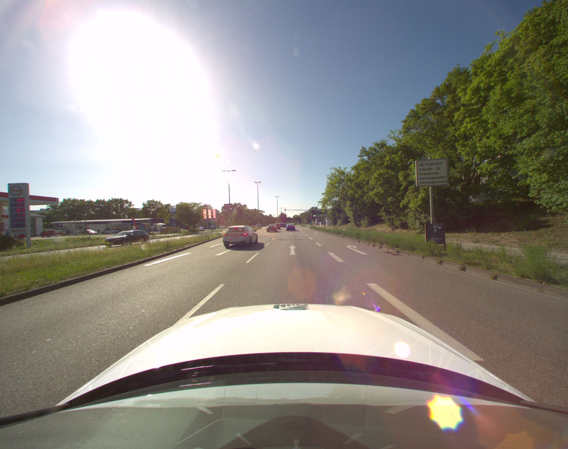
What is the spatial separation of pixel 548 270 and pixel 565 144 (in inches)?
290

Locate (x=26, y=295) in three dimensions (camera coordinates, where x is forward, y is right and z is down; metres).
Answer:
(4.62, -5.69, 1.54)

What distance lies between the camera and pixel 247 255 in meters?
10.3

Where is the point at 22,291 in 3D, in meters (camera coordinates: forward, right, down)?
(4.61, -5.75, 1.45)

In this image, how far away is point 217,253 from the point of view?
36.7 ft

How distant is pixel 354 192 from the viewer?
33172 millimetres

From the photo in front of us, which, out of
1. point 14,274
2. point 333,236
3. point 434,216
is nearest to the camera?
point 14,274

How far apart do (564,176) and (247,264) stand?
12274mm

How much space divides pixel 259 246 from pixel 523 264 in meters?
11.7

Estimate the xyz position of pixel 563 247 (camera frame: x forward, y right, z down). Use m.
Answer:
(7.77, 10.08, 0.86)

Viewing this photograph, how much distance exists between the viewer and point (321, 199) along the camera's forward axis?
52.4 meters

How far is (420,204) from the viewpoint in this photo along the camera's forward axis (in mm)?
14917

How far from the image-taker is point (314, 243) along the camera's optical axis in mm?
15996

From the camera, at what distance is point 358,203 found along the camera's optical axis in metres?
32.3

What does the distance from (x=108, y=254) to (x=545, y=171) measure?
1715cm

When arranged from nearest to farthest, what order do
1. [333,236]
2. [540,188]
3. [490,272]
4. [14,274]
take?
[14,274], [490,272], [540,188], [333,236]

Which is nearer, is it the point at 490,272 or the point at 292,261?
the point at 490,272

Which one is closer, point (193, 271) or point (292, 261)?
point (193, 271)

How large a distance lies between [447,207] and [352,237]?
7.13 m

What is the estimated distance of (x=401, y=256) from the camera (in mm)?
9547

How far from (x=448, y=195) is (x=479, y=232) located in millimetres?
2650

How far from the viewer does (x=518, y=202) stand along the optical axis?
1345 centimetres
